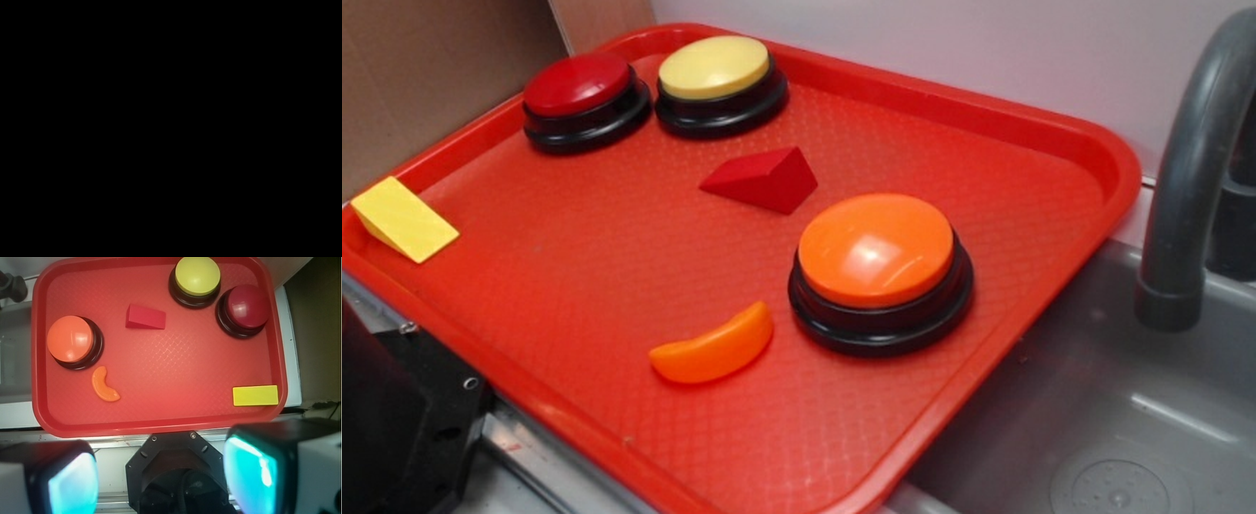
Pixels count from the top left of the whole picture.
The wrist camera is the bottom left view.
Question: Would you mind estimating how wide the wedge block at <145, 317> is?
Answer: 3.4 cm

Question: distance from camera to the wedge block at <145, 317>?
Answer: 27.2 cm

Question: Length of the wedge block at <145, 317> (longest side)?
Answer: 6.3 cm

